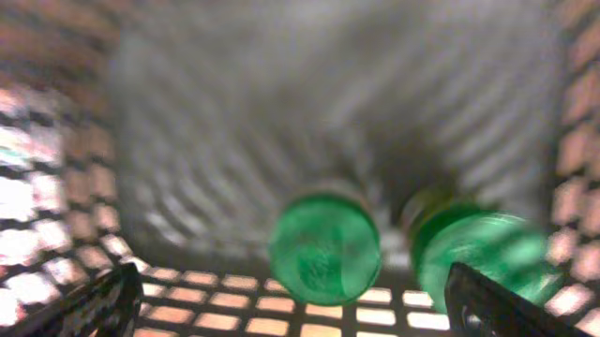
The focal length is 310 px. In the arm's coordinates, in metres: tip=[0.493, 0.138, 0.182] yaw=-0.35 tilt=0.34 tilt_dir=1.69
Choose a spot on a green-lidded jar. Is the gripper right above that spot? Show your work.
Green-lidded jar: at (323, 246)
Going straight down, the gripper lands at: (320, 212)
Gap right in the picture ~ 0.003 m
Gap up in the picture ~ -0.019 m
Picture right, in the arm's axes = (cos(yaw), sin(yaw)) = (cos(-0.35), sin(-0.35)) = (0.939, -0.343)
Picture up, in the arm's axes = (-sin(yaw), cos(yaw)) = (0.343, 0.939)
Move = gap right * picture right + gap up * picture up = 0.003 * (0.939, -0.343) + (-0.019) * (0.343, 0.939) = (-0.004, -0.019) m
Goal = tip + move = (0.493, 0.138) + (-0.004, -0.019) = (0.489, 0.119) m
Length of the move = sqrt((-0.004)**2 + (-0.019)**2) = 0.019 m
Lined up (within 0.02 m)? 0.019 < 0.02, so yes
